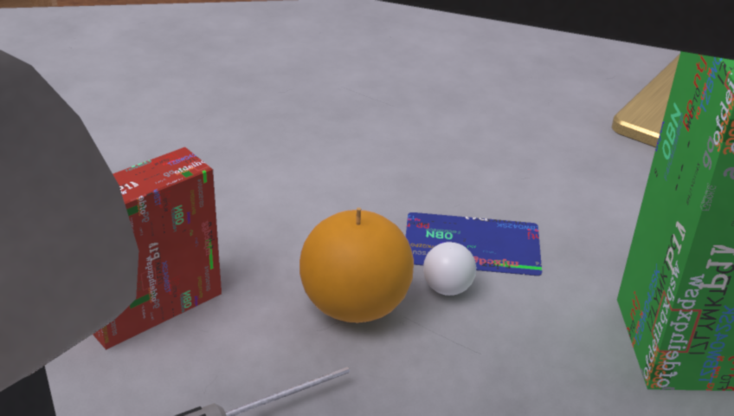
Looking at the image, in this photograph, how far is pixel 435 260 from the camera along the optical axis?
54.5 centimetres

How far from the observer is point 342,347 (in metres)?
0.522

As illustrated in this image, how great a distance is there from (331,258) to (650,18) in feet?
1.069

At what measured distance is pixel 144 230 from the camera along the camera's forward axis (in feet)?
1.606

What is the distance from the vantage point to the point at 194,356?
51.2 cm

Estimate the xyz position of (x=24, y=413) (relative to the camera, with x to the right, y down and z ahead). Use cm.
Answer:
(-10.5, 6.3, 28.8)

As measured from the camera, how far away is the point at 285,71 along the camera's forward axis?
781 mm

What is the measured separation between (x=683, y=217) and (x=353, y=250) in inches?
6.62

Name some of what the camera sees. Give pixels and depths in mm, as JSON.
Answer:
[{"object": "card", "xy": [481, 239], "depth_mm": 605}]

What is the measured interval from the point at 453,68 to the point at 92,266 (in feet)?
1.860

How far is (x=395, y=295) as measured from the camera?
51.5 centimetres

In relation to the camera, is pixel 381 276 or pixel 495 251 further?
pixel 495 251

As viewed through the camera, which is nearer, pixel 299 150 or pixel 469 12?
pixel 469 12

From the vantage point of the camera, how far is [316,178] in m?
0.656

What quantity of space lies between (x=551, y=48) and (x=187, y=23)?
1.070ft

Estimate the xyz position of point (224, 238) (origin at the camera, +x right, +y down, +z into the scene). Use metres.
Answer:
(-0.090, 0.019, 0.597)

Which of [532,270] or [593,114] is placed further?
[593,114]

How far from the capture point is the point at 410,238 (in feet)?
1.977
